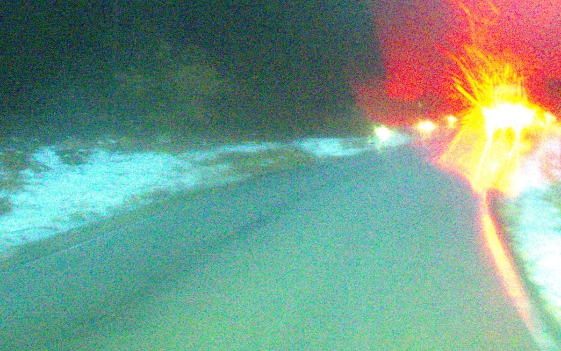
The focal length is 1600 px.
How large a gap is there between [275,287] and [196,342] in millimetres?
3490

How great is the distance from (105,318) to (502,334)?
3.21 meters

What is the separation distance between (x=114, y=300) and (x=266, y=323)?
2.44m

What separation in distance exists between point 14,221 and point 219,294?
13504mm

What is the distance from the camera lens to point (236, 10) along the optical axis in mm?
76321

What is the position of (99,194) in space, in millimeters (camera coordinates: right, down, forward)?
(-3605, 377, 32054)

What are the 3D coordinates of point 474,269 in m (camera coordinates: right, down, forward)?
(1.93, 0.93, 15.90)

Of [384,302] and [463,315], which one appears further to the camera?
[384,302]

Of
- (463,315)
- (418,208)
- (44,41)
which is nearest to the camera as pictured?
(463,315)

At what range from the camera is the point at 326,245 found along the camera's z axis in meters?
18.5

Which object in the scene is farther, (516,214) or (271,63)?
(271,63)

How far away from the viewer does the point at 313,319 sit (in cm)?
1220

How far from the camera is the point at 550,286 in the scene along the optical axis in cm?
1467

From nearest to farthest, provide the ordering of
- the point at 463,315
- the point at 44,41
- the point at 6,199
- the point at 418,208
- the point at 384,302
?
the point at 463,315 < the point at 384,302 < the point at 418,208 < the point at 6,199 < the point at 44,41

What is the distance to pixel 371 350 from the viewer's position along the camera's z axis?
10.5 metres

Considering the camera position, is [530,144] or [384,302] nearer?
[384,302]

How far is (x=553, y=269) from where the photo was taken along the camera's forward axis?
1574cm

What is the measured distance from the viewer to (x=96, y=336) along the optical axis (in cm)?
1146

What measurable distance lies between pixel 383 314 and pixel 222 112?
33822 mm

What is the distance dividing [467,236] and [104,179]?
17.3 m

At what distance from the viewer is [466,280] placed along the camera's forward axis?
14.8 meters

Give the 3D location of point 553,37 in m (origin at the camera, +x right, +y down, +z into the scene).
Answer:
(4.33, -2.18, 25.25)

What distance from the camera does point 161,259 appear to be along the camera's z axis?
1781cm
